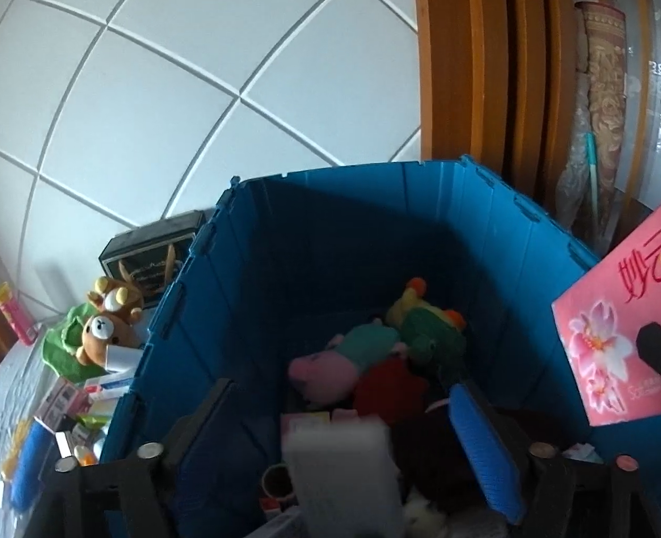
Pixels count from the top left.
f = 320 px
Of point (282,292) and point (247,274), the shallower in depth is point (247,274).
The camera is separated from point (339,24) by 24.2 inches.
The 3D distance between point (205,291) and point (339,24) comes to 27.4 inches.
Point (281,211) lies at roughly 21.6 inches from the camera.
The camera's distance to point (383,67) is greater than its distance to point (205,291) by 15.5 inches.
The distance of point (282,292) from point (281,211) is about 6.3 inches.
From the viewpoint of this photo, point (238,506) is 9.0 inches away.
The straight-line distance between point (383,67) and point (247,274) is 24.4 inches.
